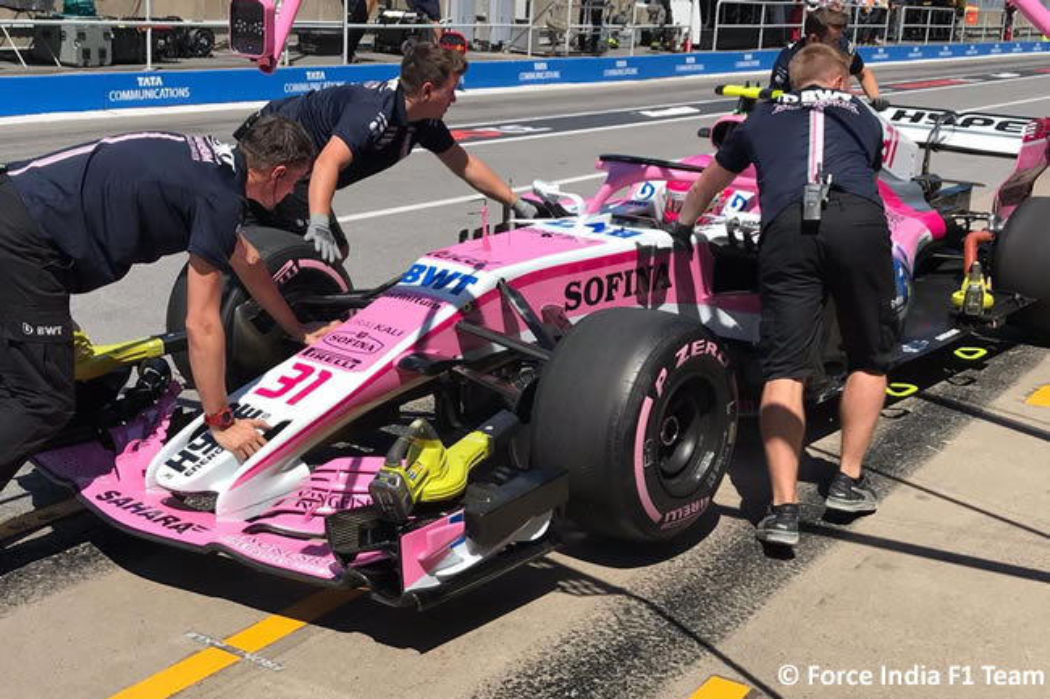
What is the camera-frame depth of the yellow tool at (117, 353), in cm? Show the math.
Edges: (73, 331), (173, 337)
Real size parallel to the image plane ~ 36.7 cm
Apparent size = sqrt((173 - 73)**2 + (337 - 331)**2) = 100 px
Focal length ~ 1320 px
Distance from the camera = focal length * real size / apparent size = 1320 * 36.7 / 100 = 484.4 cm
